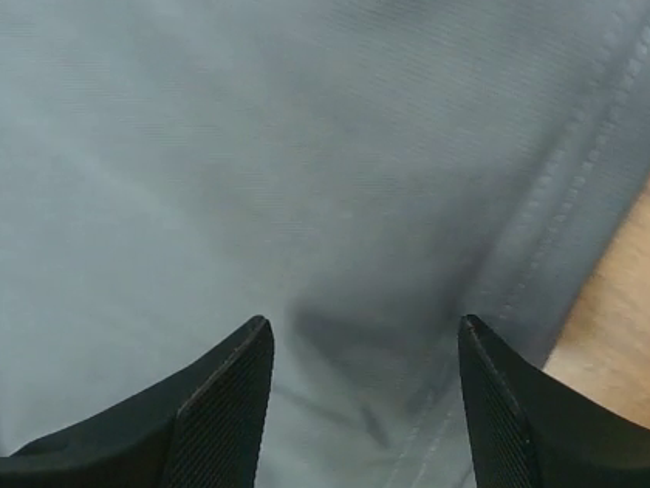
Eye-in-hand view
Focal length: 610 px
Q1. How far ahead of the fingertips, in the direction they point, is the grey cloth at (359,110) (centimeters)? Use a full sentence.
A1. Depth-wise, along the approach, the grey cloth at (359,110) lies in front of the fingers by 3.2 centimeters.

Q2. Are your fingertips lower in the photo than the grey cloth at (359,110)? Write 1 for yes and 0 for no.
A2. 1.

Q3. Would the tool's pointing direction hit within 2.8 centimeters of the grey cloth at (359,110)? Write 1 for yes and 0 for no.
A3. 0

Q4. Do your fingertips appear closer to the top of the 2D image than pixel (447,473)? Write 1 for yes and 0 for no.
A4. 1.

